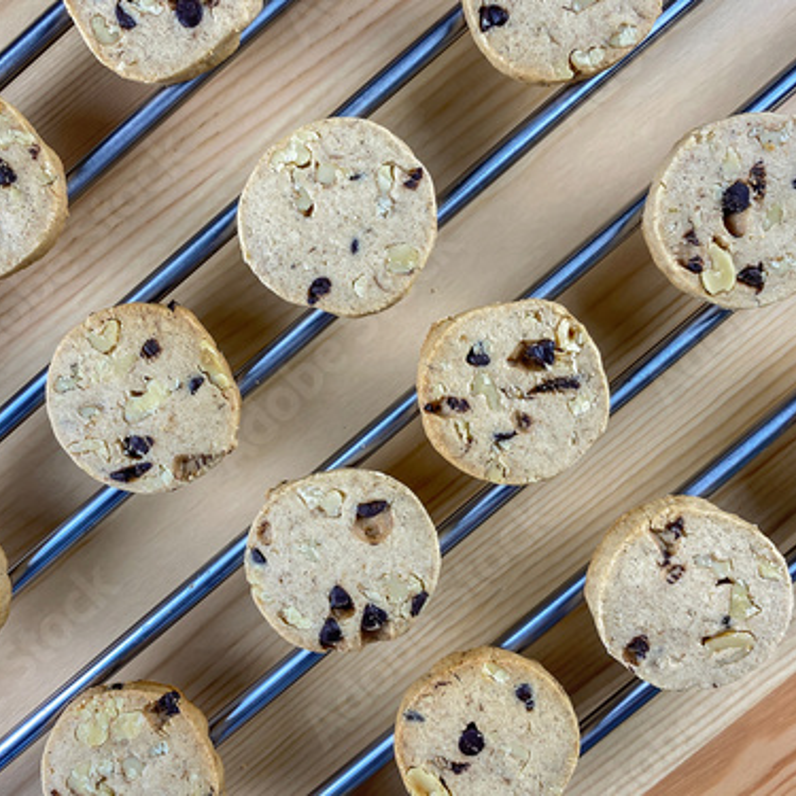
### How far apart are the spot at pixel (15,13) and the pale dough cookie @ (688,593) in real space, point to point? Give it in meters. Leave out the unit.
0.214

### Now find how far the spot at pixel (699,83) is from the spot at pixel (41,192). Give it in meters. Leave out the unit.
0.160

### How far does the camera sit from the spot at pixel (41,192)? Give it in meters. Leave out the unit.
0.326

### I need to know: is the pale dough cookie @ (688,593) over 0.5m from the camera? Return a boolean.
False

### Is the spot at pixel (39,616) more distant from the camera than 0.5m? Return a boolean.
False

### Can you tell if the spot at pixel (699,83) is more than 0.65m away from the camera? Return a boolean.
False

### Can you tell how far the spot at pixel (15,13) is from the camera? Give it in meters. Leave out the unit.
0.344

